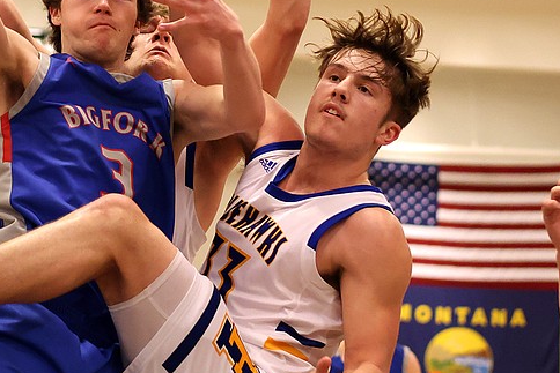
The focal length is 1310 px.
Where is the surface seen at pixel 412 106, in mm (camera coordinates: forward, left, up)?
(4142, -417, 252)

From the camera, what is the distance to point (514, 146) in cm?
1394

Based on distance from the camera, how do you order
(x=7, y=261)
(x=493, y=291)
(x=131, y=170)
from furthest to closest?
(x=493, y=291) > (x=131, y=170) > (x=7, y=261)

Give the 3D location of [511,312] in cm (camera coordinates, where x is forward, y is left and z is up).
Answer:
(1282, -226, -123)

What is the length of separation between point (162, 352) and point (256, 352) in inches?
19.3

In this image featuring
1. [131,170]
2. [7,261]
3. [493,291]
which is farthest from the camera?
[493,291]

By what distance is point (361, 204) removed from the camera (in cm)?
375

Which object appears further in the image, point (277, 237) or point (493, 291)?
point (493, 291)

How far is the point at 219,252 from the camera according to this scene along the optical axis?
3.87 meters

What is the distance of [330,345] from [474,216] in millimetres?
9089

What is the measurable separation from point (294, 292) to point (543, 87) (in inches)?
428

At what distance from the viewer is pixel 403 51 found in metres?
4.10

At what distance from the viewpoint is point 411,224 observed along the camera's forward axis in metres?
12.7

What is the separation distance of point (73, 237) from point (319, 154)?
44.0 inches

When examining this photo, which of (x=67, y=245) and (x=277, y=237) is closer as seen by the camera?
(x=67, y=245)

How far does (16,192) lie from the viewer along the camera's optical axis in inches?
134

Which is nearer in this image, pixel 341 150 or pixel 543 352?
pixel 341 150

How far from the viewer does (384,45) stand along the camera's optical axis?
13.4 feet

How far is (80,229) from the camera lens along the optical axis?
3.05 meters

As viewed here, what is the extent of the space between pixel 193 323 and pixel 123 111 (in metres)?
0.71

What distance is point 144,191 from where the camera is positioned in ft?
11.8

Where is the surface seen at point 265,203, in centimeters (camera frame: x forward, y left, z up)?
(386, 4, -5)

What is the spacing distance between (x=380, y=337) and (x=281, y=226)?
0.44 meters
